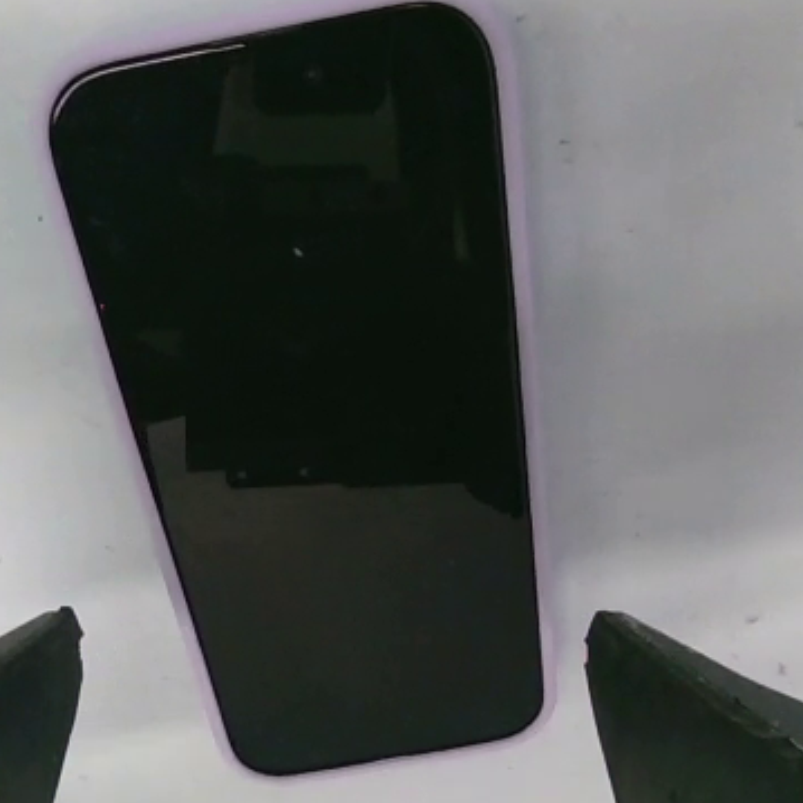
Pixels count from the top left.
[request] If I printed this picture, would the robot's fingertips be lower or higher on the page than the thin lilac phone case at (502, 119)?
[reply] Lower.
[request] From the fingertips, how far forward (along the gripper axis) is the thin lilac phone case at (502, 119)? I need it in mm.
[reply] 62
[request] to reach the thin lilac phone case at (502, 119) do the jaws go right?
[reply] Yes.
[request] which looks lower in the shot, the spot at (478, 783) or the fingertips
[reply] The spot at (478, 783).
